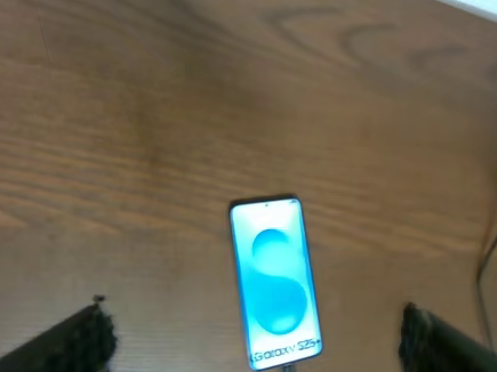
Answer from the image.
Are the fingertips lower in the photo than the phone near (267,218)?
Yes.
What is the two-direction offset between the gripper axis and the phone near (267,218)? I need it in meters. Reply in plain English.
It's 0.009 meters to the right and 0.106 meters down in the gripper's frame.
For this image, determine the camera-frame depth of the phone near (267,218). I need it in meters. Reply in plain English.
0.364 meters.
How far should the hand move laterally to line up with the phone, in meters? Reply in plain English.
For the phone: 0.009 meters to the right.
